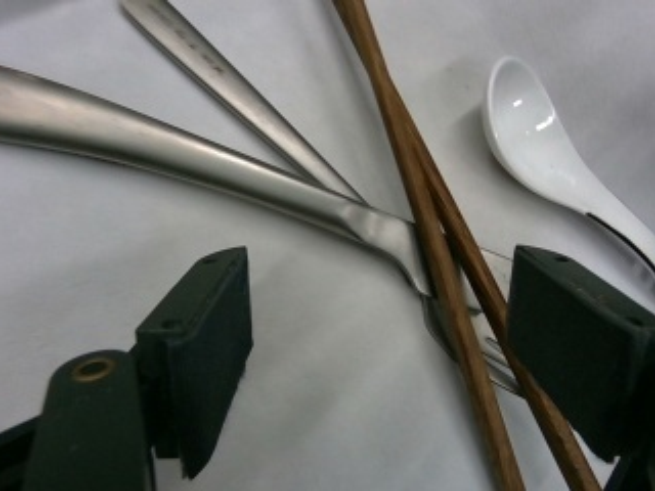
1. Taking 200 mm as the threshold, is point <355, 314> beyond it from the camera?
nope
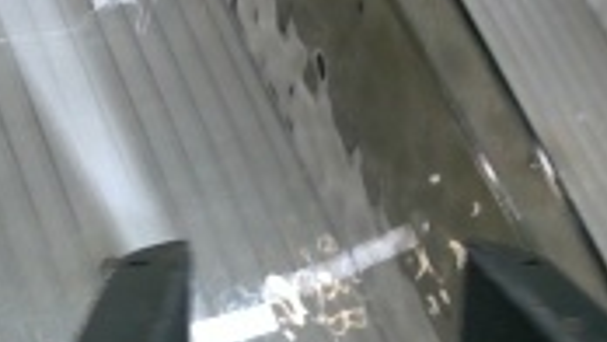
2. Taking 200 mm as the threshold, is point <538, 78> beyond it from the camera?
yep
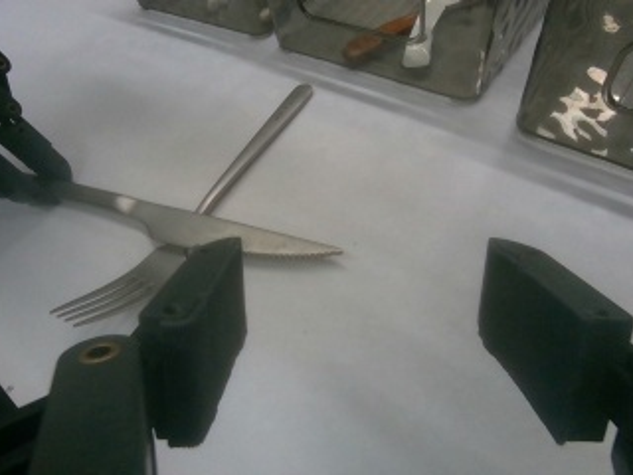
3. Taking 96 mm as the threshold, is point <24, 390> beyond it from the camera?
yep
